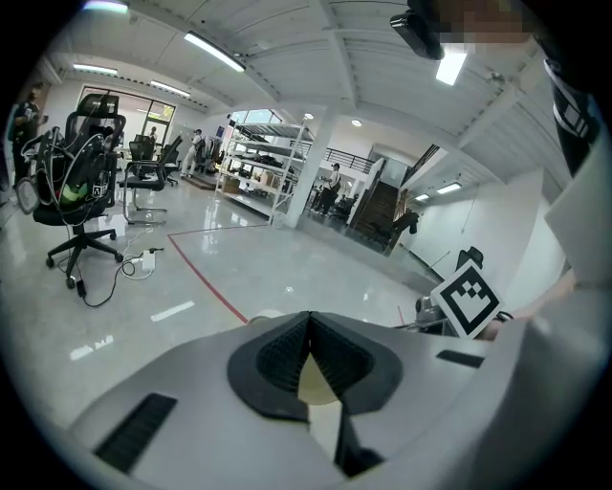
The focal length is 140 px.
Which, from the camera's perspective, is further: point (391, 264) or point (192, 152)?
point (192, 152)

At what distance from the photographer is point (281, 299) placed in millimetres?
1030

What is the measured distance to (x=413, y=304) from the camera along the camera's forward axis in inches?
65.83

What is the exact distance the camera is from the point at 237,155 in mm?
2827

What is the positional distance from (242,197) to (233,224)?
1.335m

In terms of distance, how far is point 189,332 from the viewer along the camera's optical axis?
1.736 feet

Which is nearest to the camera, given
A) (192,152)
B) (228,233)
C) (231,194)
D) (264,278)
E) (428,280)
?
(264,278)

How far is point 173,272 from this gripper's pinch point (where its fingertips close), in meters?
1.169

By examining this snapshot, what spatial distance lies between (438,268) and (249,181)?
4.935 m

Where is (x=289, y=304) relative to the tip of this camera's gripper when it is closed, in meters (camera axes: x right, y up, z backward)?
(-0.135, -0.392, -0.896)

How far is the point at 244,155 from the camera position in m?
2.700

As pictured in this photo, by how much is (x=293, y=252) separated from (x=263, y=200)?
6.829 ft

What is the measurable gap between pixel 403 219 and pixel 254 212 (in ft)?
10.339

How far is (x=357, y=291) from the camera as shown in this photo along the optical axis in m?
1.535

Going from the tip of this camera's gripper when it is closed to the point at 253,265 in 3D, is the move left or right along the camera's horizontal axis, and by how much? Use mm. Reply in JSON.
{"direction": "left", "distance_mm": 494}

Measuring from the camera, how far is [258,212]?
10.048ft

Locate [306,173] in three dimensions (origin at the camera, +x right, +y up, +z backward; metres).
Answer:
(-0.002, 1.367, -2.631)

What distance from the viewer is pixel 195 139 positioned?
3.253 meters

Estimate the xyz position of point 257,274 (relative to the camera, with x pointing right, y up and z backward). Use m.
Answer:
(-0.418, -0.258, -1.187)

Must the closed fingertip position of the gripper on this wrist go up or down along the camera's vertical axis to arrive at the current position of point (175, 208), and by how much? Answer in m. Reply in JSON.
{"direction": "up", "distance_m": 0.588}

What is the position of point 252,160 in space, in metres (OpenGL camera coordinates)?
(-1.146, 1.795, -2.730)

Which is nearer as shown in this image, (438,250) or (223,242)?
(223,242)

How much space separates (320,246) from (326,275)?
0.947 meters

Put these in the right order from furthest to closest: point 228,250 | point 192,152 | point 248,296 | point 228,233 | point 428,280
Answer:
1. point 192,152
2. point 428,280
3. point 228,233
4. point 228,250
5. point 248,296

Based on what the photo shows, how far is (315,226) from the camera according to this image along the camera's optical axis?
112.89 inches

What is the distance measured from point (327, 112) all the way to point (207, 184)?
142.35 inches

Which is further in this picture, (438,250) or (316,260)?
(438,250)
